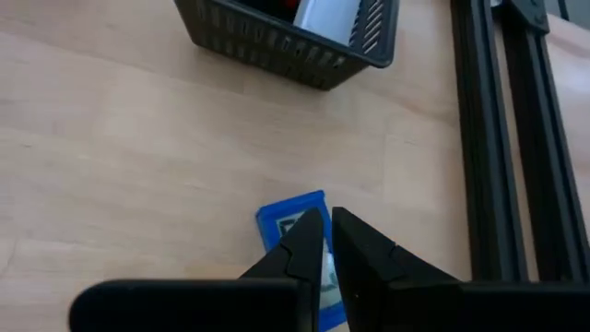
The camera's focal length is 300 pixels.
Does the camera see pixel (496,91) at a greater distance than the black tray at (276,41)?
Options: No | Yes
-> Yes
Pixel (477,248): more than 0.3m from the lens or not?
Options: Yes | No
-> No
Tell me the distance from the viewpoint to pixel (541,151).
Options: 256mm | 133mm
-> 256mm
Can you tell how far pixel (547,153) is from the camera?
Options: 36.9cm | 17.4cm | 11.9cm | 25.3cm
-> 25.3cm
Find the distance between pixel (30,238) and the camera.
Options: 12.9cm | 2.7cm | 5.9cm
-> 12.9cm
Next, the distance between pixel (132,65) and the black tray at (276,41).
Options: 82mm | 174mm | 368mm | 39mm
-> 82mm
